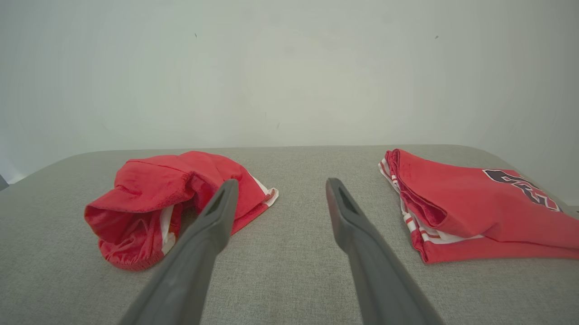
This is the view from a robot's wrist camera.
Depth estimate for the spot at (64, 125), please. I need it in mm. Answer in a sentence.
Looking through the camera, the spot at (64, 125) is about 728 mm away.
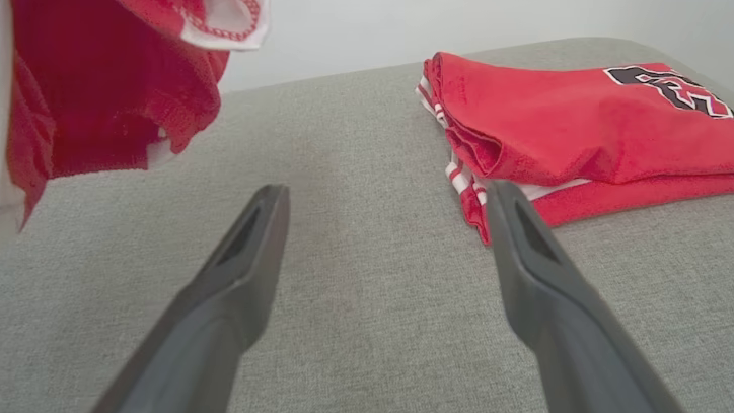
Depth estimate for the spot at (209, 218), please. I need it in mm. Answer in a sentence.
Looking through the camera, the spot at (209, 218) is about 317 mm away.
